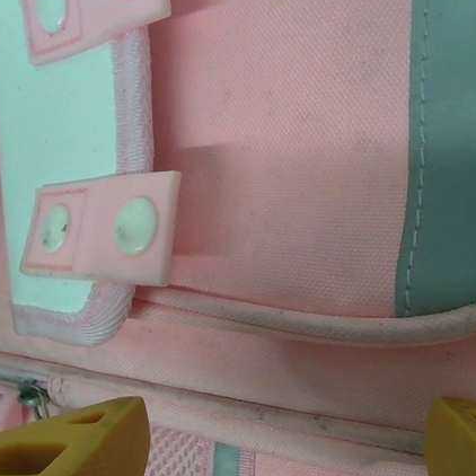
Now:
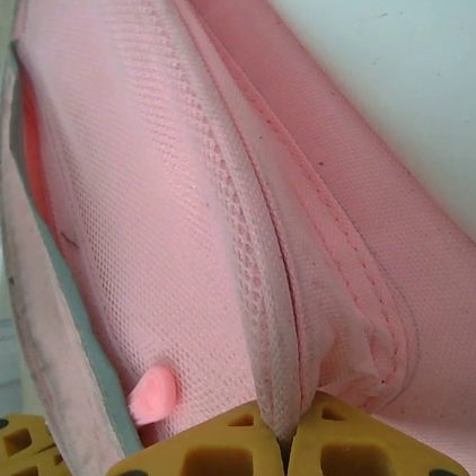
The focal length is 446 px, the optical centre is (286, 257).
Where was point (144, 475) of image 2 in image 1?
on the gripper
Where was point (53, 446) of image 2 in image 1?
out of view
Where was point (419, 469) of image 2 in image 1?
on the gripper
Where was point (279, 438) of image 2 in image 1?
on the gripper
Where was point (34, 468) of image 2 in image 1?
out of view
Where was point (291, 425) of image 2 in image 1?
on the gripper
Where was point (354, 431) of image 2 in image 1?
on the gripper
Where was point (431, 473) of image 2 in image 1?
on the gripper
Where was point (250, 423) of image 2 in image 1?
on the gripper
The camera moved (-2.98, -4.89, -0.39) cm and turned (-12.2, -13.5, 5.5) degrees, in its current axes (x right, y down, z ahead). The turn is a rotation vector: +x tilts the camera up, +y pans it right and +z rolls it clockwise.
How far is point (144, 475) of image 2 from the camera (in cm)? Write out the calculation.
Same point in image 1: it moves with the camera, so can't triangulate
Depth by eye ≈ 6.2 cm
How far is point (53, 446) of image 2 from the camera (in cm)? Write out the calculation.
Same point in image 1: out of view, so can't triangulate
Depth by eye ≈ 19.4 cm
